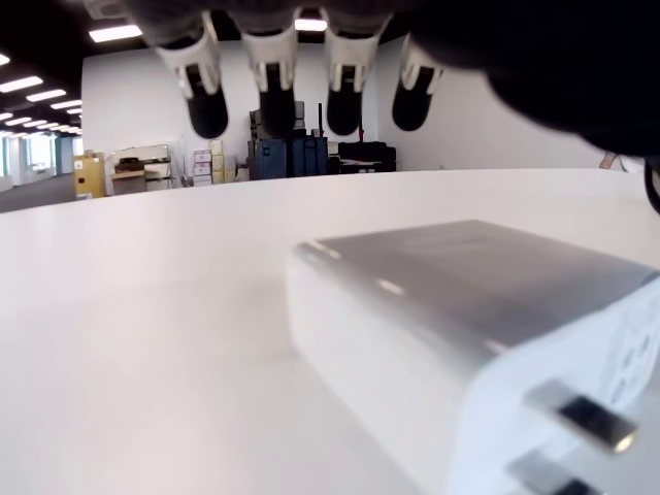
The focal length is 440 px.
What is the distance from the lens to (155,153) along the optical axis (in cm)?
485.2

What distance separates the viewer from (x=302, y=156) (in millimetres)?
4181

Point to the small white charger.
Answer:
(464, 329)

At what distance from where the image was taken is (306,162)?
4.207 m
